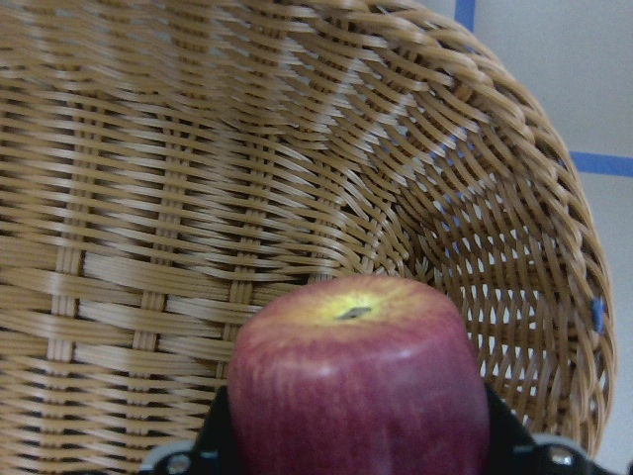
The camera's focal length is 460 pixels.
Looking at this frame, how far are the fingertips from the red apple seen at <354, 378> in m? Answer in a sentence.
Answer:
Distance from the claw tips to the red apple seen at <354, 378> is estimated at 0.049 m.
